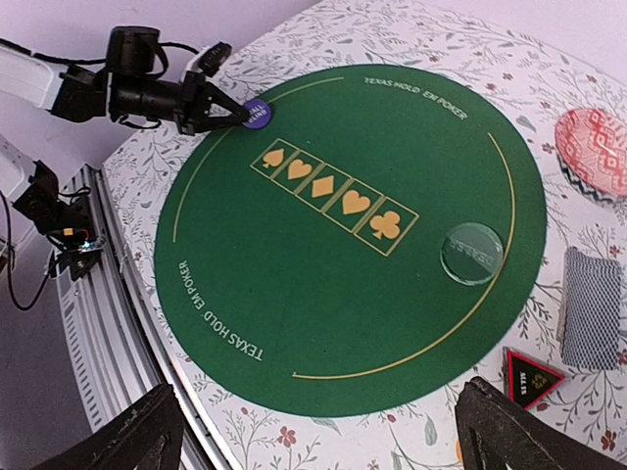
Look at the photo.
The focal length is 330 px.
### Quick sanity check: the spot at pixel (425, 241) more than 0.1 metres out from the camera?
yep

### Work out how far the spot at pixel (490, 211) is from the spot at pixel (425, 241). Report lengths in metres. A rough figure will do.
0.08 metres

### The spot at pixel (454, 290) vs the spot at pixel (245, 250), which is nearer the lens?
Should be the spot at pixel (454, 290).

### distance the spot at pixel (485, 316) and the spot at pixel (454, 290)
Report lengths in metres. A rough figure will do.
Straight line: 0.04 metres.

### what depth is the spot at pixel (490, 211) at
Report lengths in metres. A rough figure will do.
The spot at pixel (490, 211) sits about 0.30 metres away.

### How far off is the spot at pixel (485, 316) from whoever took this picture? Report lengths in metres. A rough figure will do.
The spot at pixel (485, 316) sits about 0.26 metres away.

